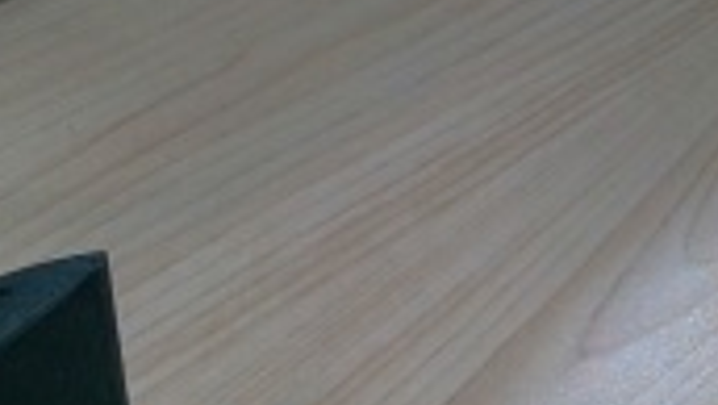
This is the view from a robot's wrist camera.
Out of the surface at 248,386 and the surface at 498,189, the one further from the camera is the surface at 498,189.
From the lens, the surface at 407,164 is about 140 millimeters away.
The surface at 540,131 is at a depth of 142 millimeters.
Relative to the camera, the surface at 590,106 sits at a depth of 146 millimeters.
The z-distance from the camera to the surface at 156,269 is 128 millimeters.
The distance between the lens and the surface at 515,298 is 115 millimeters.
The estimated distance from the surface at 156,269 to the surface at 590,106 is 72 millimeters.
